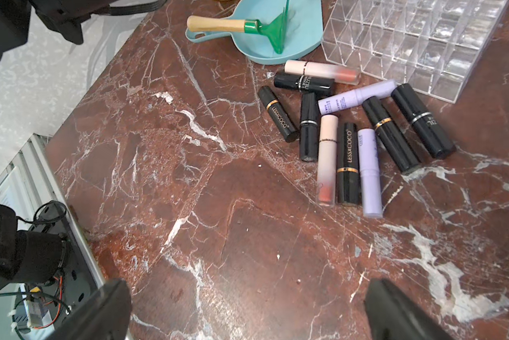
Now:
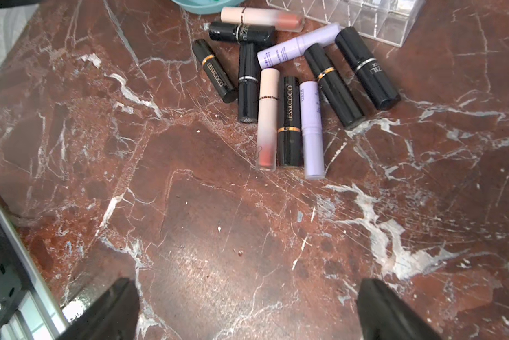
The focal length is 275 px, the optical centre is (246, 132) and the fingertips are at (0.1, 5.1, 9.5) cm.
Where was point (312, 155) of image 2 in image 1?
[369, 195]
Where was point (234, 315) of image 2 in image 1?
out of view
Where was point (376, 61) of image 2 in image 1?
[432, 114]
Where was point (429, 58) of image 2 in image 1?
[482, 115]
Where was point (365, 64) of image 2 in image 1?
[421, 117]
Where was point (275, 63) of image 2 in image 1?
[335, 110]
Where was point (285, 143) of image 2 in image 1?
[345, 183]
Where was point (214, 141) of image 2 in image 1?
[275, 176]
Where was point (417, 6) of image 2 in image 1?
[471, 69]
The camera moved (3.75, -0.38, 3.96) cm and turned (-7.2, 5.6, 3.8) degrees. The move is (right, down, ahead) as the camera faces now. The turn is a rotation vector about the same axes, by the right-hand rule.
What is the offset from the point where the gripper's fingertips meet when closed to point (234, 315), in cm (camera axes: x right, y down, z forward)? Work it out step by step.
Same point in image 1: out of view, so can't triangulate
Depth: about 23.8 cm
Right of the camera: about -1.0 cm
Down from the camera: about 14.8 cm
Offset = (right, down, depth) - fingertips = (-1.0, 14.8, 23.8) - (0.1, 5.1, 9.5) = (-1.1, 9.7, 14.3) cm
Between the fingers? no
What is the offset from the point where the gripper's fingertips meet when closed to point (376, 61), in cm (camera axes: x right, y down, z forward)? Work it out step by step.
Same point in image 1: (432, 114)
Lens distortion: small
With the camera's turn undone = (432, 114) rotated by (7.2, -5.6, -3.8) degrees = (395, 70)
Disparity in x = 395 - 376 = 19 px
Pixels from centre = 395 - 246 = 149 px
Depth = (focal length * move right - pixels from centre * move ahead) / disparity = (275 * 3.75 - 149 * 3.96) / 19 = (1031.25 - 590.04) / 19 = 441.21 / 19 = 23.2 cm
Right of the camera: about 11.0 cm
Down from the camera: about -5.6 cm
Offset = (right, down, depth) - fingertips = (11.0, -5.6, 23.2) - (0.1, 5.1, 9.5) = (10.9, -10.7, 13.7) cm
Between the fingers? no
